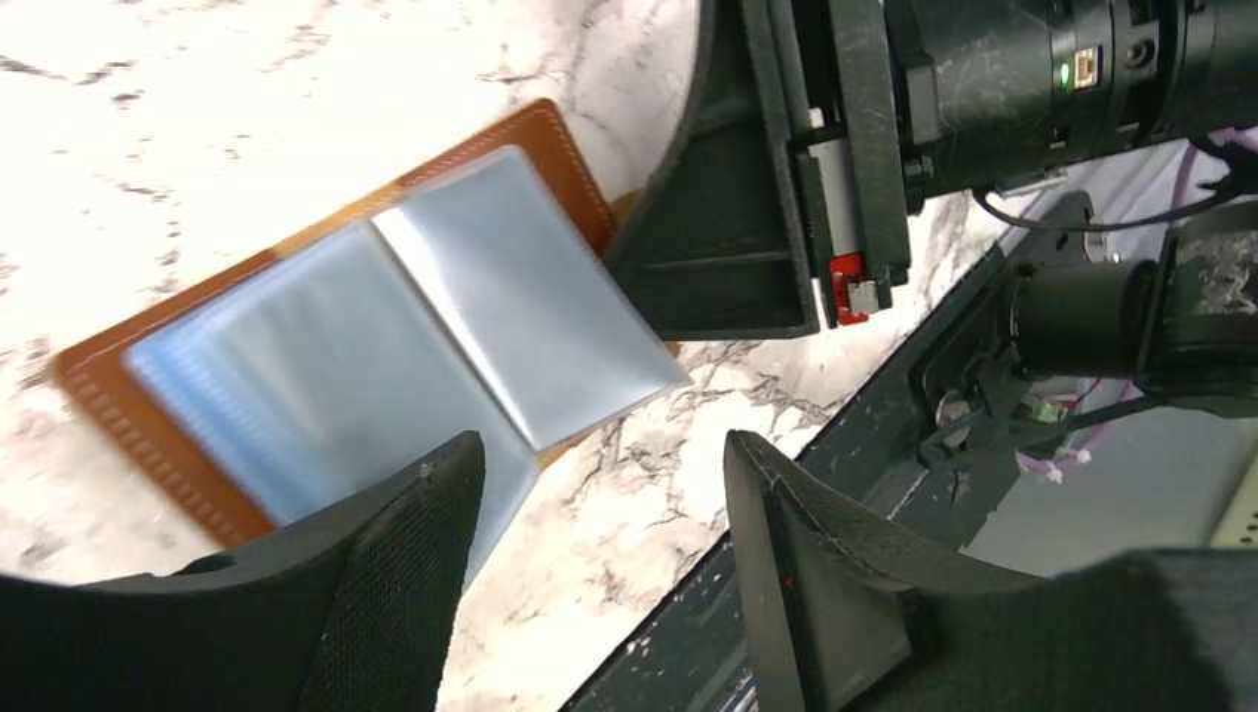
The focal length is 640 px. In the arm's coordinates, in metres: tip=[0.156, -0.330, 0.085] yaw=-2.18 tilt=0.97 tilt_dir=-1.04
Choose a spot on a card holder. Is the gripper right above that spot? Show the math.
Card holder: at (119, 407)
Going straight down, the gripper lands at: (511, 419)
Offset right in the image ≈ -0.099 m
Offset up in the image ≈ 0.008 m
Image right, in the arm's axes = (cos(yaw), sin(yaw)) = (cos(-2.18), sin(-2.18)) = (-0.572, -0.820)
Image up, in the arm's axes = (-sin(yaw), cos(yaw)) = (0.820, -0.572)
Move = offset right × image right + offset up × image up = -0.099 × (-0.572, -0.820) + 0.008 × (0.820, -0.572) = (0.063, 0.077) m
Goal = tip + move = (0.156, -0.330) + (0.063, 0.077) = (0.219, -0.253) m
Distance to move = √(0.063² + 0.077²) = 0.099 m
Lined up (within 0.02 m)? 0.099 ≥ 0.02, so no
